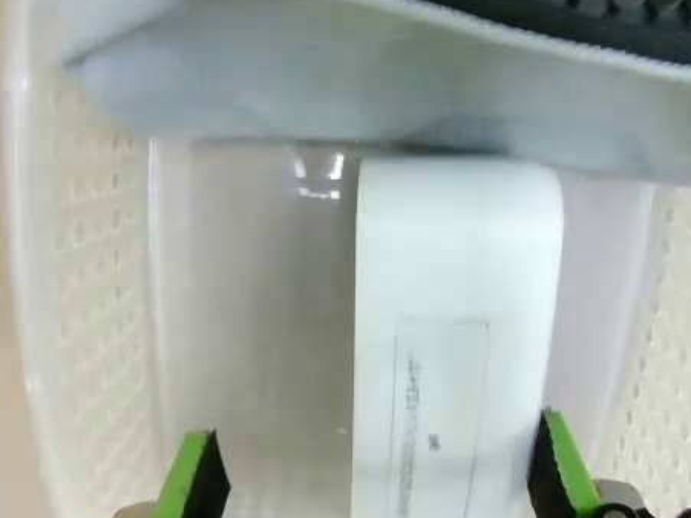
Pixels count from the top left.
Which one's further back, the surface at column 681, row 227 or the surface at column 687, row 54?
The surface at column 681, row 227
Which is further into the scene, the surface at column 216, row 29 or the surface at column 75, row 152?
The surface at column 75, row 152
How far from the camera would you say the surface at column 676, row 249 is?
About 188 mm
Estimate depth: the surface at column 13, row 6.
About 174 mm
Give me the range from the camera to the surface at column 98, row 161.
About 153 mm
